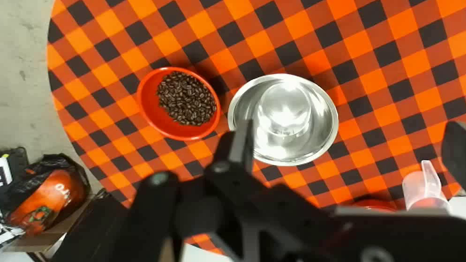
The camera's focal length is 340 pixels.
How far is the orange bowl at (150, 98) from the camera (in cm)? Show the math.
Actual size ≈ 16.0 cm
Edges: (147, 74), (211, 132)
Size in the image = √((211 - 147)² + (132 - 74)²) = 86 px
Distance = focal length · actual size / size in the image = 340 · 16.0 / 86 = 63.3 cm
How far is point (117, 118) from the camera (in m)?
0.753
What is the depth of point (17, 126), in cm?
177.1
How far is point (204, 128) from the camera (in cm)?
68.1
